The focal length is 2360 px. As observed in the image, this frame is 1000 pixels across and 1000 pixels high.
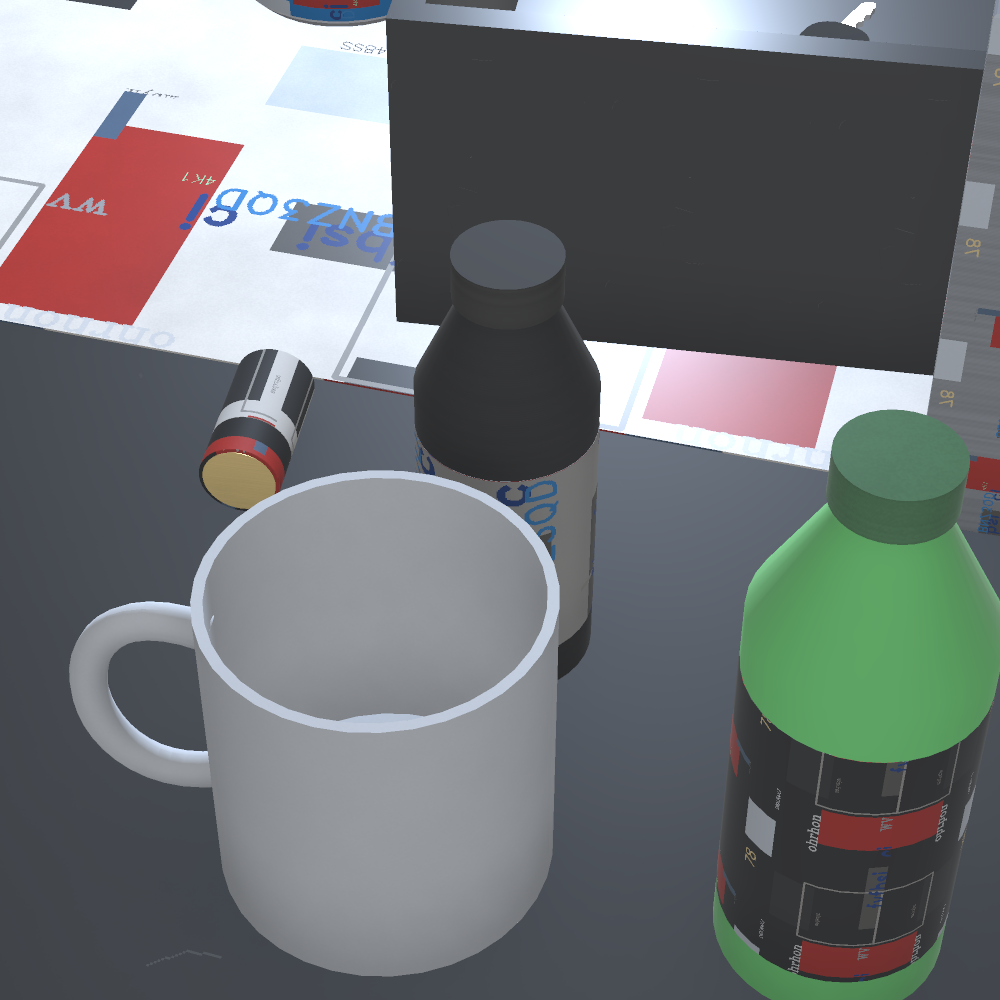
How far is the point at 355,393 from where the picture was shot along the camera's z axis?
78.6cm

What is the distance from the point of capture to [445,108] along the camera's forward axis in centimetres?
75.0

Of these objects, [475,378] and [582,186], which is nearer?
[475,378]

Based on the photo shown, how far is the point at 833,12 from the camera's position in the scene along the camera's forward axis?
0.95m

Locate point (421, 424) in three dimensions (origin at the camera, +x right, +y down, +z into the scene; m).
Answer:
(-0.021, -0.020, 0.637)

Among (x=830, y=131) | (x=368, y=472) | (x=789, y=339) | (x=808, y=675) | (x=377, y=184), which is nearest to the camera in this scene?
(x=808, y=675)

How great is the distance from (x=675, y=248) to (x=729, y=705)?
0.551ft

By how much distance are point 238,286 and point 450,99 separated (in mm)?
122

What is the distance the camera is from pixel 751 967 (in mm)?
607

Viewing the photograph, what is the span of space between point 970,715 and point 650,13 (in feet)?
1.59

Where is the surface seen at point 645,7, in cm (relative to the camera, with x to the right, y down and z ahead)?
(5.9, -20.0, 95.8)

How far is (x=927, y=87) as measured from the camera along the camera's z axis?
2.354 feet

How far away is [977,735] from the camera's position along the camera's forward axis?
0.55 meters

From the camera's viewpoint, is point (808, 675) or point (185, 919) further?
point (185, 919)

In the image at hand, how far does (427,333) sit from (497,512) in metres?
0.21

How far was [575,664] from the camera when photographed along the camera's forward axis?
2.278 feet

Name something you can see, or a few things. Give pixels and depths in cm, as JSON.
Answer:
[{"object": "battery", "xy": [257, 429], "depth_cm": 73.4}, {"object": "bottle", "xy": [858, 725], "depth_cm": 53.0}]

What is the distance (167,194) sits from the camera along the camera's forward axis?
86.7cm
